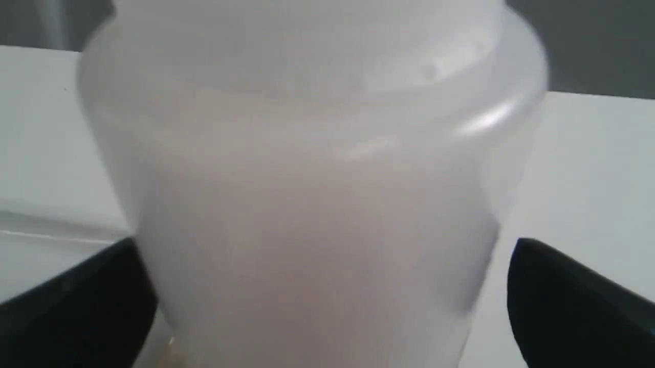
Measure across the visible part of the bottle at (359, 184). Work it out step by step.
Actual size ≈ 22.5 cm
Endpoints: (112, 184), (517, 184)
Size in pixels = 517 - 112 = 405 px
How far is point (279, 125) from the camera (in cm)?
26.5
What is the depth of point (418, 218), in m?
0.238
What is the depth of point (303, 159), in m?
0.249
